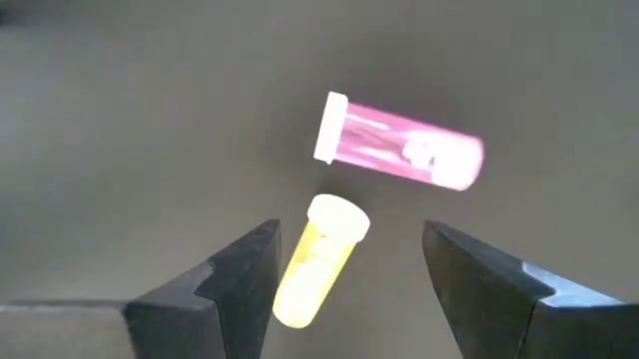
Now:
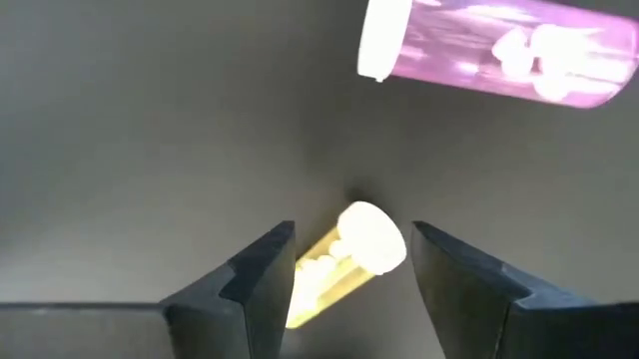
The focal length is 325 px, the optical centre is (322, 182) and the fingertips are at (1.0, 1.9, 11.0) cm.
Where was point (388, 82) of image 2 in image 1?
[334, 164]
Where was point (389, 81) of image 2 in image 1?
[335, 164]
